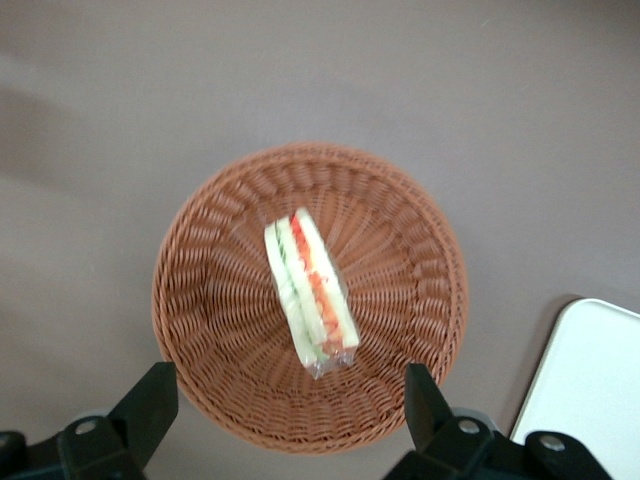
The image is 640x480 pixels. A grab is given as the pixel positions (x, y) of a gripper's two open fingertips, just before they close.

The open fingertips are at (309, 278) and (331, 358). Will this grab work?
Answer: No

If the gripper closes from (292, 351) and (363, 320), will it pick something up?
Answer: Yes

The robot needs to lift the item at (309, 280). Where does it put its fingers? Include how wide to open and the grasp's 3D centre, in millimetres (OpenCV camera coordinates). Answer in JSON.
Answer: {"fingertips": [[276, 330], [354, 283]], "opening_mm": 73, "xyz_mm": [-6, 50, 313]}

